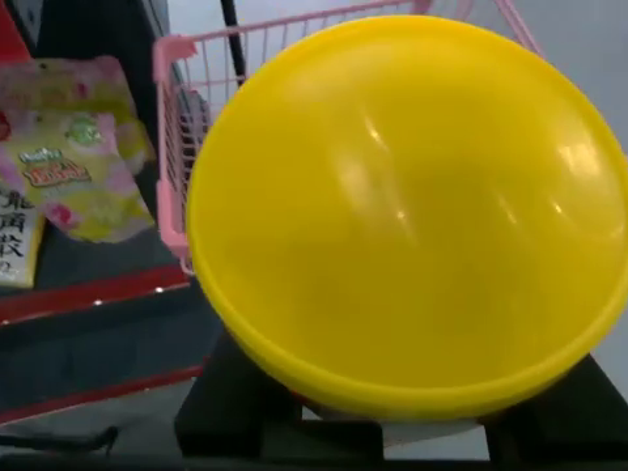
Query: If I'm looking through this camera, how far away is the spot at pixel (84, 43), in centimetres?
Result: 60.6 cm
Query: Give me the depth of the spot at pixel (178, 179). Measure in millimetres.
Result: 471 mm
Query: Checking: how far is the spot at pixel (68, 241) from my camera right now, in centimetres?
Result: 65.0 cm
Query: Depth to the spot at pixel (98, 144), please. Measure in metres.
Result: 0.514 m
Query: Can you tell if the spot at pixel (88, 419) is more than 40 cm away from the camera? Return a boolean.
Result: True
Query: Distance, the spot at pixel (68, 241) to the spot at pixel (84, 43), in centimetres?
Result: 27.7 cm
